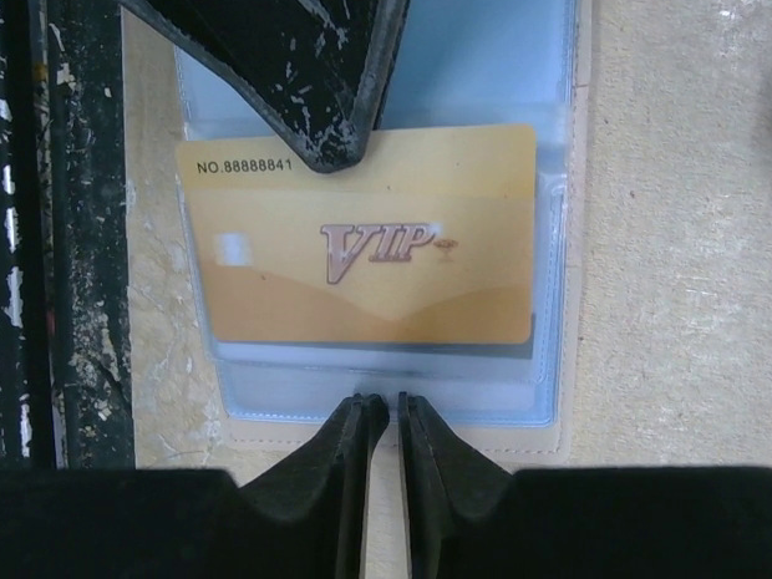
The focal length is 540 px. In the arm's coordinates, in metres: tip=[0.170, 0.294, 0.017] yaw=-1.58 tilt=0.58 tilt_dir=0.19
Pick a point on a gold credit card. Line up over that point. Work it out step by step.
Gold credit card: at (377, 252)
Where the gripper would land: (386, 383)
Gap right in the image ≈ 0.000 m
Gap up in the image ≈ 0.039 m
Image right, in the arm's axes = (cos(yaw), sin(yaw)) = (cos(-1.58), sin(-1.58)) = (-0.009, -1.000)
Image up, in the arm's axes = (-sin(yaw), cos(yaw)) = (1.000, -0.009)
Move = gap right · image right + gap up · image up = 0.000 · (-0.009, -1.000) + 0.039 · (1.000, -0.009) = (0.039, 0.000) m
Target = tip + move = (0.170, 0.294) + (0.039, 0.000) = (0.209, 0.294) m
Distance to move = √(0.039² + 0.000²) = 0.039 m
Lined up already (within 0.02 m)? 0.039 ≥ 0.02, so no
